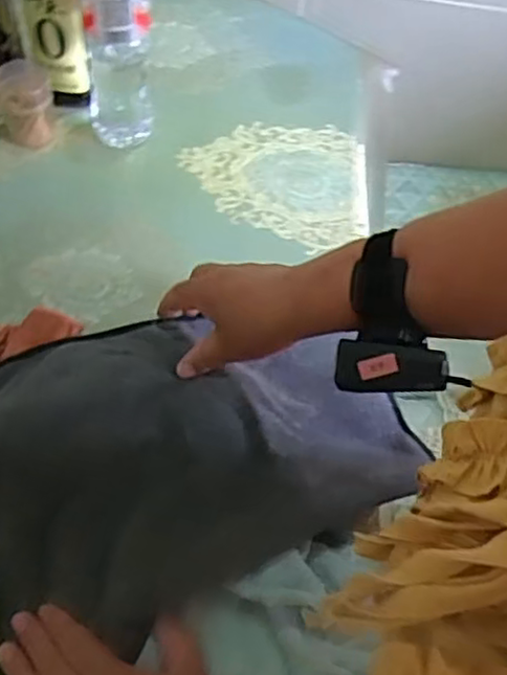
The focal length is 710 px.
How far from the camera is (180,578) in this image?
0.47m

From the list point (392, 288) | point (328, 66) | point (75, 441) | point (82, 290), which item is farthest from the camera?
point (328, 66)

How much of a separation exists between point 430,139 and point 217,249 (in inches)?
26.69

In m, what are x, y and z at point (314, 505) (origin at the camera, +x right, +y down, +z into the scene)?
(0.044, 0.121, 0.512)

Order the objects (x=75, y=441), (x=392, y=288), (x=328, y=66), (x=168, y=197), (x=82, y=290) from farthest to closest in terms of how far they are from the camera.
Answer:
(x=328, y=66) → (x=168, y=197) → (x=82, y=290) → (x=75, y=441) → (x=392, y=288)

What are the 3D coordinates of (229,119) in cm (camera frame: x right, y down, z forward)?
(-2.7, -24.7, 79.9)

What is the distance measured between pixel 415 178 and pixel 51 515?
0.89 m

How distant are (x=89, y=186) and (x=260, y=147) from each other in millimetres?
190

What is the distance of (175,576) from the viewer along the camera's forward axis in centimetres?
47.5

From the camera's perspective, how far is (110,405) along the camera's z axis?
53.4 centimetres

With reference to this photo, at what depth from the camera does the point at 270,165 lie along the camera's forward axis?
0.76 meters

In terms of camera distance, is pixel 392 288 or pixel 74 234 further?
pixel 74 234

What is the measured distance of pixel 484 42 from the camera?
3.434ft

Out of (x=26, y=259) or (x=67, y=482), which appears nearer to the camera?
(x=67, y=482)

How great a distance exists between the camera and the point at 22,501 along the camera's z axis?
47.6 cm

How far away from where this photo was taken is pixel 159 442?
52.0 cm

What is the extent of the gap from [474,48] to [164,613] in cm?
93.3

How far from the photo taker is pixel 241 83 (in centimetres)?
81.8

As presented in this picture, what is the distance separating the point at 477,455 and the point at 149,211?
52.8 centimetres

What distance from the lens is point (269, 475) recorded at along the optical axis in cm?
51.6

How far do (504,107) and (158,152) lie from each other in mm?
671

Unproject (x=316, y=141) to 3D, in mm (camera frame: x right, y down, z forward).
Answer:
(69, -215, 777)
